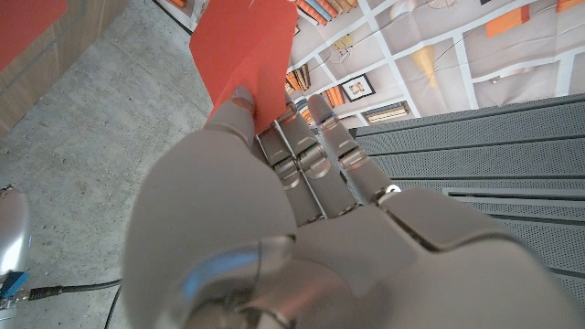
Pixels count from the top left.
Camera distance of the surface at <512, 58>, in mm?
It's about 494 millimetres away.
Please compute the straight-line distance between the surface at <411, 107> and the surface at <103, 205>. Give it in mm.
approx 1075 millimetres
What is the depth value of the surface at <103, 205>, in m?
0.642 metres from the camera.
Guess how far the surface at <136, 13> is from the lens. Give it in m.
The depth is 0.719 metres.
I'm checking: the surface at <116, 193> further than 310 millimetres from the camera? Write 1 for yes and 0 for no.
1
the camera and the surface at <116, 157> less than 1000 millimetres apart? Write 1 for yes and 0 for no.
1
